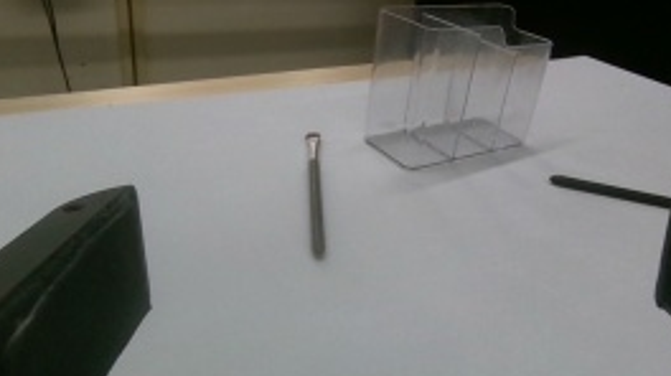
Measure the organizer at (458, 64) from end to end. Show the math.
Real span ≈ 13.1 cm
Edge pixels: (372, 87), (540, 87)
Span in pixels = 540 − 372 = 168 px
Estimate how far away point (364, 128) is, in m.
0.420
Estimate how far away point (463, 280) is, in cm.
28.5
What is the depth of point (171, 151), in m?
0.377
